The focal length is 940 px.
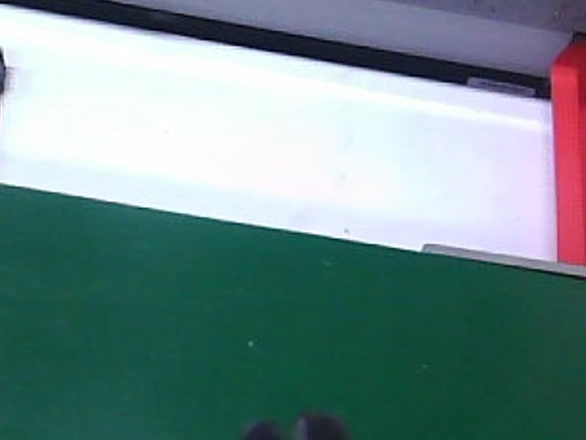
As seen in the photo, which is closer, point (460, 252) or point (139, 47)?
point (460, 252)

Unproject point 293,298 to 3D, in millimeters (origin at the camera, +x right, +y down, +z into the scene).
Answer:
(0, 30, 357)

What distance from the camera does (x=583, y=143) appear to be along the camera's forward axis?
0.51 m

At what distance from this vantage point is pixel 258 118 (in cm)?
50.6

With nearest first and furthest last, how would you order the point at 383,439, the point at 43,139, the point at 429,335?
the point at 383,439 < the point at 429,335 < the point at 43,139

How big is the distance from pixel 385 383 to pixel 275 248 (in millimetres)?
69

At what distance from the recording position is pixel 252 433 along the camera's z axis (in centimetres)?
10.5

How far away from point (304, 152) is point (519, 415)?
0.20 metres

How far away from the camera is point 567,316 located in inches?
14.31

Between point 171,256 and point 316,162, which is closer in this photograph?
point 171,256

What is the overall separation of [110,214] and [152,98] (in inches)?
5.85

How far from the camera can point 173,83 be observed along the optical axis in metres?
0.52

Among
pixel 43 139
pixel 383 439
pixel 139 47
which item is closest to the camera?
pixel 383 439

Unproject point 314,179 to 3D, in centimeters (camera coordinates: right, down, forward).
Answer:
(1.1, -2.1, 48.2)

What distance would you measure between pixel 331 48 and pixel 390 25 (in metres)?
0.04

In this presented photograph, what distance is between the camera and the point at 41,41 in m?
0.52

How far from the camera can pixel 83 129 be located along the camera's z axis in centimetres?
48.7

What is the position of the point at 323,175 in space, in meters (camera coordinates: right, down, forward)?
(0.016, -0.023, 0.484)

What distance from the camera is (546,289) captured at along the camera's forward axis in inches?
14.55

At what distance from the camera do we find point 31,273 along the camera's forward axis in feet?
1.16

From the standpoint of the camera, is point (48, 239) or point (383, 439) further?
point (48, 239)

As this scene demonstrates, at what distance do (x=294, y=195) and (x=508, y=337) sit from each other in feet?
0.51

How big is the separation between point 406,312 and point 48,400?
13.4cm
